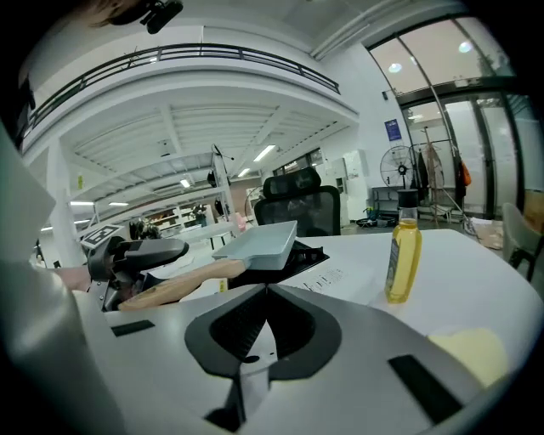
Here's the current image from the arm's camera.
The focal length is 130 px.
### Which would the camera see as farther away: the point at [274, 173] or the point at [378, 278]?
the point at [274, 173]

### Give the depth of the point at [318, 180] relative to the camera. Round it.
approximately 0.7 metres

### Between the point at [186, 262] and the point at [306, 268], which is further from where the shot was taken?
the point at [186, 262]

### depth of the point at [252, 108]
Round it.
approximately 1.9 metres

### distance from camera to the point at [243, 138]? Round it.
approximately 3.0 metres

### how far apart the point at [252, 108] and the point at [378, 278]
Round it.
approximately 2.8 metres

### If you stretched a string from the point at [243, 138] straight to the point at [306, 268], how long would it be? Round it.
approximately 3.6 metres

